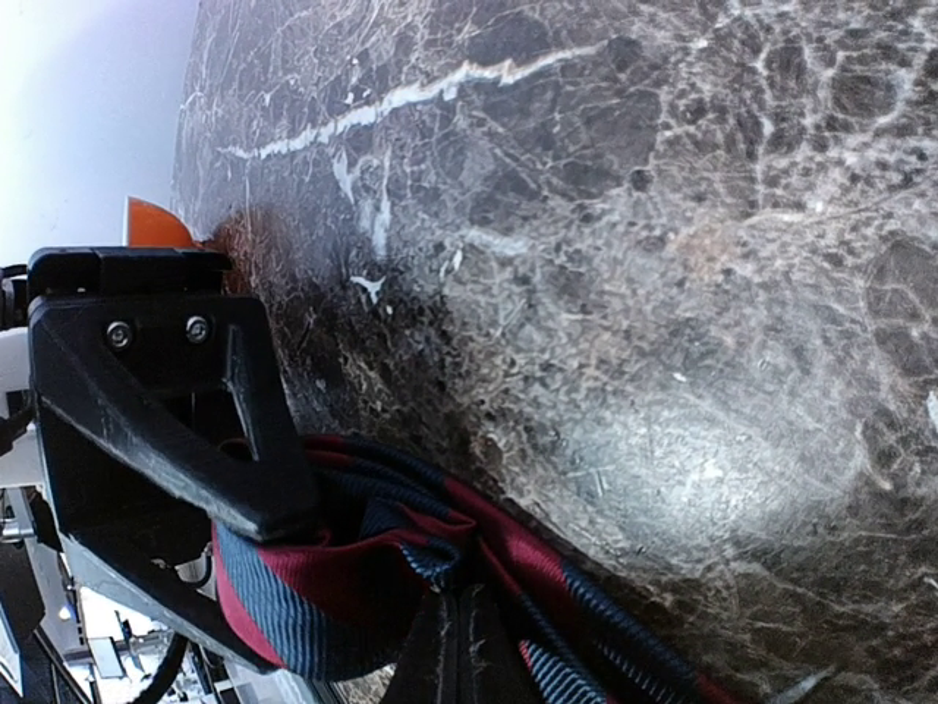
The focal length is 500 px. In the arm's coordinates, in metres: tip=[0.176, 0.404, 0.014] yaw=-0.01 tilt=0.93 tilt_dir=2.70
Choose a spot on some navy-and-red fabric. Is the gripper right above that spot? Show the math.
Navy-and-red fabric: at (324, 605)
Spot straight below the gripper: (457, 607)
Error right in the picture ≈ -0.006 m
Error up in the picture ≈ 0.007 m
Picture right, in the arm's axes = (cos(yaw), sin(yaw)) = (cos(-0.01), sin(-0.01)) = (1.000, -0.010)
Picture up, in the arm's axes = (-sin(yaw), cos(yaw)) = (0.010, 1.000)
Move = error right * picture right + error up * picture up = -0.006 * (1.000, -0.010) + 0.007 * (0.010, 1.000) = (-0.006, 0.007) m
New position = tip + move = (0.176, 0.404) + (-0.006, 0.007) = (0.170, 0.411) m
Distance to move = sqrt((-0.006)^2 + 0.007^2) = 0.009 m
Lined up (within 0.02 m)? 0.009 < 0.02, so yes
